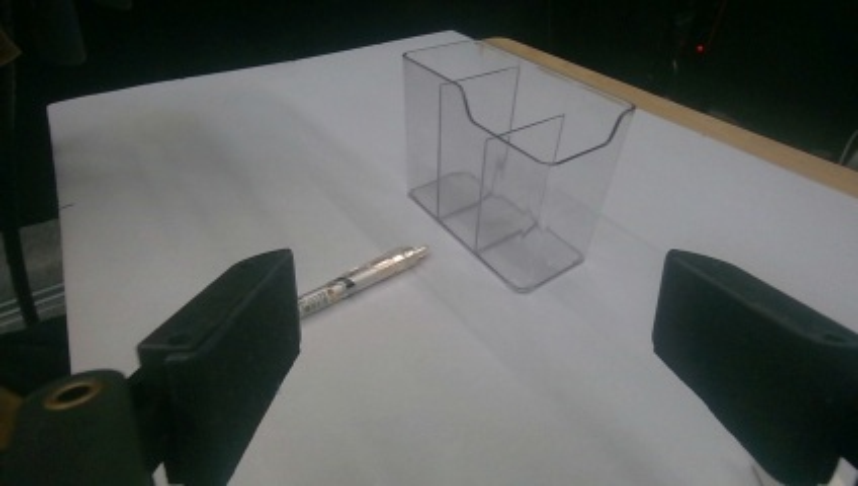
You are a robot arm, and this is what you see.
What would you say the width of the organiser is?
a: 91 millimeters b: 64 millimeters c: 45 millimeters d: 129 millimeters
d
